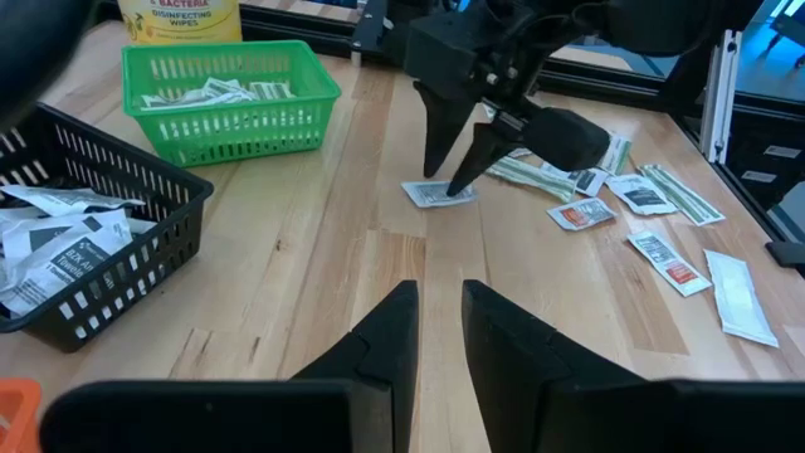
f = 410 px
1. Left of the end effector or right of it, where's the white printed packet at (672, 266)? Return JSON.
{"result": "right"}
2. In the eye-in-hand camera, how far vertically is the green bin at (199, 136) from the gripper's approach line (inches)? Return JSON. Use signs: + is down.
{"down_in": -0.7}
3. Should the hand be moved left or right to match up with the black bin at (54, 149)? Return JSON.
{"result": "left"}
4. Is the thin white packet at (745, 322) right of the gripper or left of it? Return JSON.
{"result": "right"}
